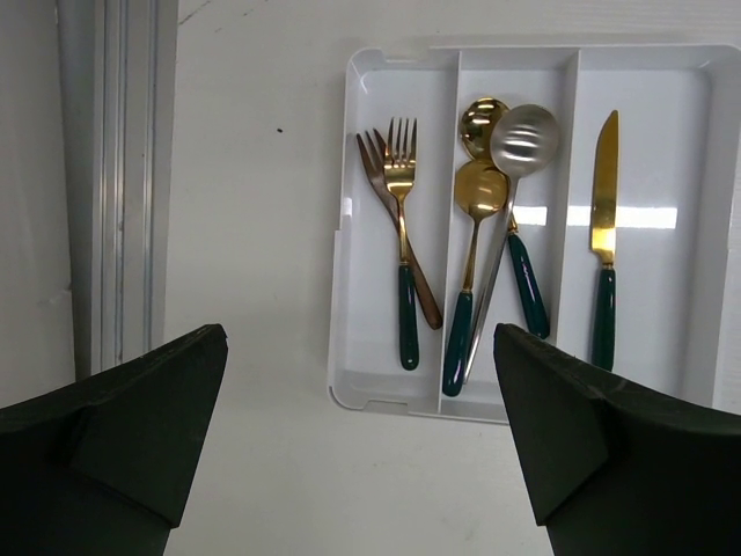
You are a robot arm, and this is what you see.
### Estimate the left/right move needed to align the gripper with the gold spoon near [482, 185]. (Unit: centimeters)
Looks like 9 cm to the right.

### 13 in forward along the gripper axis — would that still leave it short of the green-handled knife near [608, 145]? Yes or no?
no

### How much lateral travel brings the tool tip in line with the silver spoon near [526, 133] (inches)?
For the silver spoon near [526, 133]: 4 in to the right.

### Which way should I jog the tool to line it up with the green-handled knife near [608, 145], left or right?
My answer: right.

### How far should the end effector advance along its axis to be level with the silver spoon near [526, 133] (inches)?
Approximately 8 in.

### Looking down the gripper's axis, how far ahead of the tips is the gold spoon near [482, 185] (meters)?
0.19 m along the approach axis.

